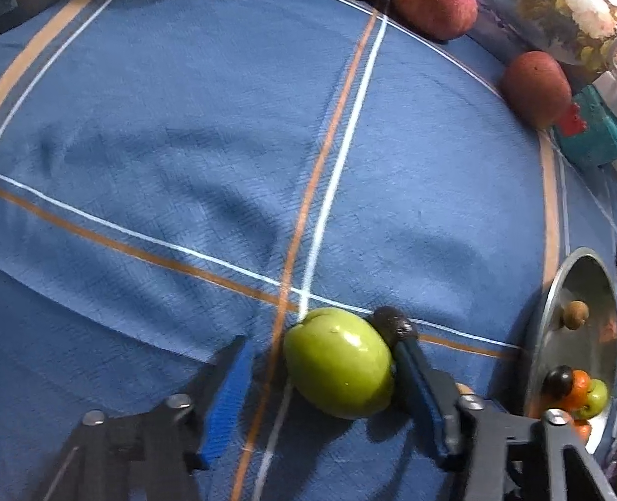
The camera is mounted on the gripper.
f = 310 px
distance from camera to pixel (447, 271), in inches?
Roughly 6.3 inches.
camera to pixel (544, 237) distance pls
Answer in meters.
Close to 0.203 meters.
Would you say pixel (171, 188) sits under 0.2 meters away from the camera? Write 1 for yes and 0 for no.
1
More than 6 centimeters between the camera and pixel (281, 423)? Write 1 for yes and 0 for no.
1
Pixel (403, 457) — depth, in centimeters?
About 13.3 centimeters.
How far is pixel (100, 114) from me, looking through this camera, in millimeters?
Roughly 120 millimeters.
